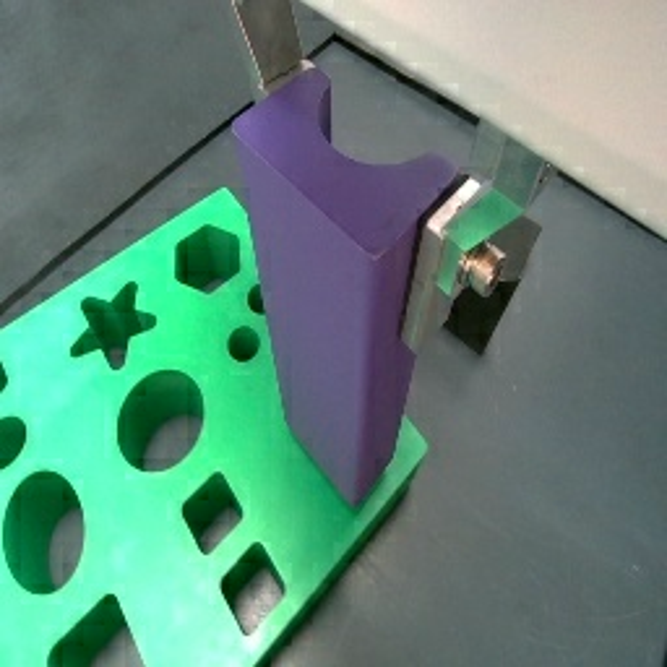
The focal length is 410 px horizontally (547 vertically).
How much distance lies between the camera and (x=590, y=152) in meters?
0.061

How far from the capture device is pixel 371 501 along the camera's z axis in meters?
0.237

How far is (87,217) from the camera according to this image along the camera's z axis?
1.207ft

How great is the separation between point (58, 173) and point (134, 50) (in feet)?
0.380

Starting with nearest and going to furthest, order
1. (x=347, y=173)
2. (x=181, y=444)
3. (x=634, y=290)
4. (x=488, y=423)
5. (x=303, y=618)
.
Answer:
(x=347, y=173) < (x=303, y=618) < (x=181, y=444) < (x=488, y=423) < (x=634, y=290)

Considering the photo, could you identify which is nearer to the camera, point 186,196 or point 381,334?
point 381,334

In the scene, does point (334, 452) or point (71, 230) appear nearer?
point (334, 452)

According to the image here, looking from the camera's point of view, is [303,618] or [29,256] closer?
[303,618]

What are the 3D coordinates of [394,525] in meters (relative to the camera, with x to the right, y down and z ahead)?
(0.048, 0.098, 0.282)

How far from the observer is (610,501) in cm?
29.7

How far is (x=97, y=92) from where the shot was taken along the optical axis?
369 mm

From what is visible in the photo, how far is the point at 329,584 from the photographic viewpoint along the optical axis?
0.250m

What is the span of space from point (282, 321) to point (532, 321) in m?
0.282

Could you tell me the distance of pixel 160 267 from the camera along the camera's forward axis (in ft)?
0.992

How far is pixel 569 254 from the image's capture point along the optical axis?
0.404 metres

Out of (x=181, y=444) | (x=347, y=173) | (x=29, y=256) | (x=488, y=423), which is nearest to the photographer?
(x=347, y=173)

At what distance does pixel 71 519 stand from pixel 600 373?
417mm

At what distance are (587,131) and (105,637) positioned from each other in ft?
0.944

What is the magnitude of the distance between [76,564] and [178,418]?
93 mm

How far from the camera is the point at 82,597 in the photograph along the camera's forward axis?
0.208 meters

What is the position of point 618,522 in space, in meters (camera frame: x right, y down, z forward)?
(0.211, 0.101, 0.291)

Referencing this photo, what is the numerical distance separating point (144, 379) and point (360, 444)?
161 mm

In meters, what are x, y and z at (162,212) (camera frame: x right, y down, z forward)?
(-0.159, -0.091, 0.396)
